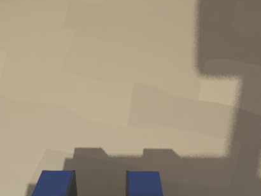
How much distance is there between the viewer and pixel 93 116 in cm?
15.1

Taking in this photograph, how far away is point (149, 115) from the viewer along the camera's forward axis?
152 millimetres

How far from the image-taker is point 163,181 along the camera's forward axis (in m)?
0.141

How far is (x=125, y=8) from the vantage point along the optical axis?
171 millimetres

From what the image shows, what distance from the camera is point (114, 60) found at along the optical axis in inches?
6.35

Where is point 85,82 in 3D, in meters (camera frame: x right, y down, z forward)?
(-0.025, -0.008, 0.157)

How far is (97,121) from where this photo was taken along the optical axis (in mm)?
151

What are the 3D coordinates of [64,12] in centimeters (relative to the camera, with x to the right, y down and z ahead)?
(-3.9, -5.0, 17.0)

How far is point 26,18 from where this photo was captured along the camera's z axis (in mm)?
169

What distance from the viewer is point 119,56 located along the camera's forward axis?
0.531ft

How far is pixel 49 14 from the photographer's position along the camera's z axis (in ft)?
0.558

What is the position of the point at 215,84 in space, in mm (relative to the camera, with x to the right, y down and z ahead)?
(46, -7, 157)
